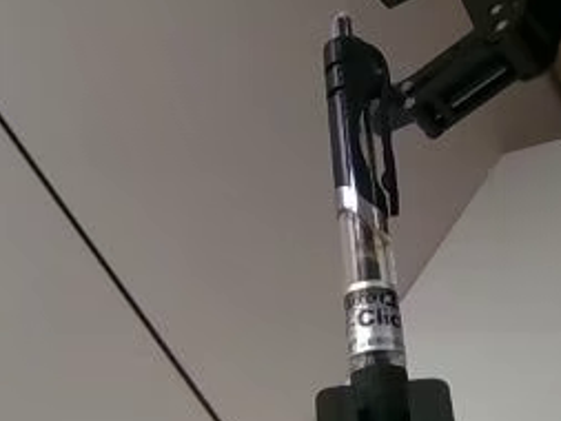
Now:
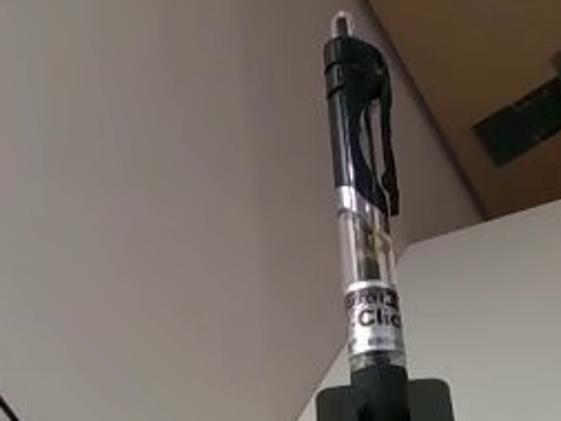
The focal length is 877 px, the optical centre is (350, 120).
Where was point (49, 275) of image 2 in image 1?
[160, 164]
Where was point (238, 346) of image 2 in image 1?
[335, 242]
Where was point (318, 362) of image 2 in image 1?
[410, 261]
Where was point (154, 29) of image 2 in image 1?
out of view
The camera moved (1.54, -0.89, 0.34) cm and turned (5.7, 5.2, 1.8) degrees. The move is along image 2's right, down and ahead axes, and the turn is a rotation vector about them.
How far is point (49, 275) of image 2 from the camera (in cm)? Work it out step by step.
Match in image 1: (160, 164)
Lens distortion: small
With the camera's turn undone = (160, 164) rotated by (-5.7, -5.2, -1.8) degrees = (75, 262)
Parallax in x = 75 − 49 = 26 px
Pixels from centre = 75 − 350 = -275 px
Depth = (focal length × move right − pixels from centre × move ahead) / parallax = (877 × 1.54 − (-275) × 0.34) / 26 = (1350.58 − (-93.5)) / 26 = 1444.08 / 26 = 55.5 cm
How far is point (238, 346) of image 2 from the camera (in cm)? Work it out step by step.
Match in image 1: (335, 242)
Lens distortion: small
With the camera's turn undone = (335, 242) rotated by (-5.7, -5.2, -1.8) degrees = (259, 335)
Parallax in x = 259 − 238 = 21 px
Pixels from centre = 259 − 350 = -91 px
Depth = (focal length × move right − pixels from centre × move ahead) / parallax = (877 × 1.54 − (-91) × 0.34) / 21 = (1350.58 − (-30.94)) / 21 = 1381.52 / 21 = 65.8 cm
